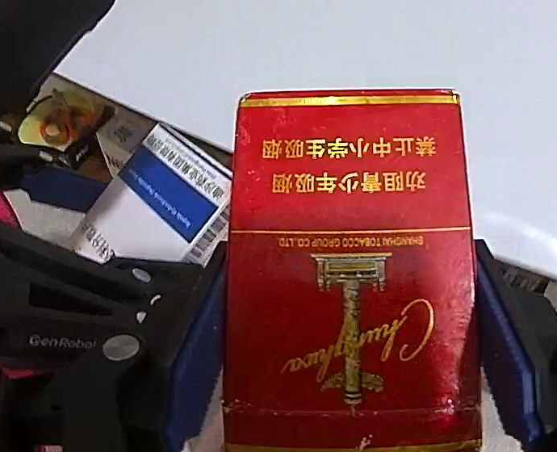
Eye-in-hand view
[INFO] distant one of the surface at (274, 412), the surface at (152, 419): surface at (274, 412)
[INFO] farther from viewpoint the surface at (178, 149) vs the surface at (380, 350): surface at (178, 149)
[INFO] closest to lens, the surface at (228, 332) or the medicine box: surface at (228, 332)
